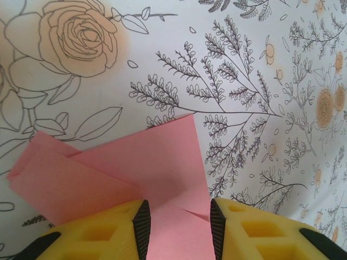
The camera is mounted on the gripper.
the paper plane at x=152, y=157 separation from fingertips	25 mm.
